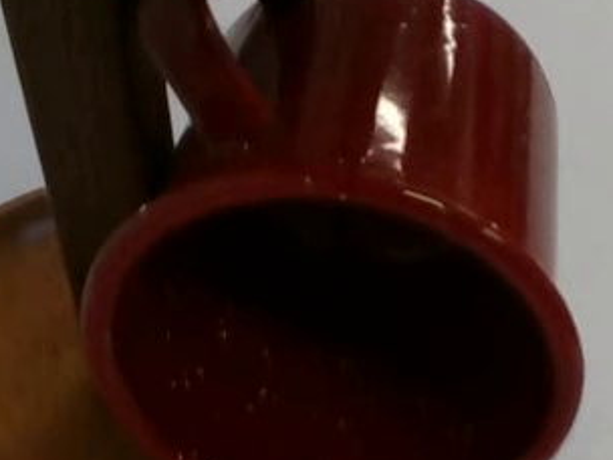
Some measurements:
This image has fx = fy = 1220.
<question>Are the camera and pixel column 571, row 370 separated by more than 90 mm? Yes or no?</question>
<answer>Yes.</answer>
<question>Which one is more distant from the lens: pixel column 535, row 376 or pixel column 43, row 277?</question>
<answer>pixel column 43, row 277</answer>
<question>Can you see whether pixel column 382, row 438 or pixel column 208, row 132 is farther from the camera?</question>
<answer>pixel column 382, row 438</answer>
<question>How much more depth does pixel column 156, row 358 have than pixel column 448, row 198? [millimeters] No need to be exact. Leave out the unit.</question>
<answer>57</answer>
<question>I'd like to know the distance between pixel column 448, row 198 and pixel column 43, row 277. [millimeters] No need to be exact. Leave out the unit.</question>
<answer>176</answer>
